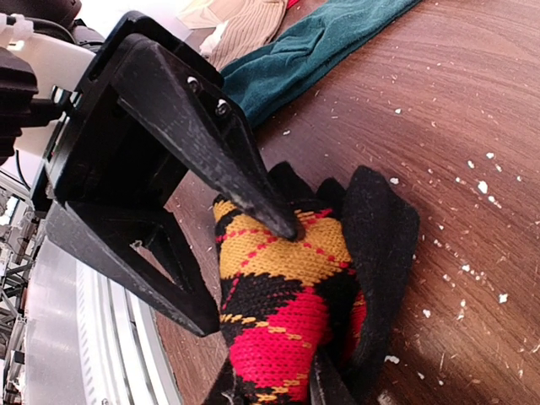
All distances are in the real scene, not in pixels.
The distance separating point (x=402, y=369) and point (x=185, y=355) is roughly 5 inches.
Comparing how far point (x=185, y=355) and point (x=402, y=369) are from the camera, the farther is point (x=185, y=355).
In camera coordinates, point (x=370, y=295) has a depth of 3 inches.
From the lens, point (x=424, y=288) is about 4 inches away.
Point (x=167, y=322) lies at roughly 7 inches from the camera.
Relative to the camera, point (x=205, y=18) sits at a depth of 16 inches.
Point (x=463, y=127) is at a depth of 4 inches.
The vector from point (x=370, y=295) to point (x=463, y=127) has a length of 3 inches.
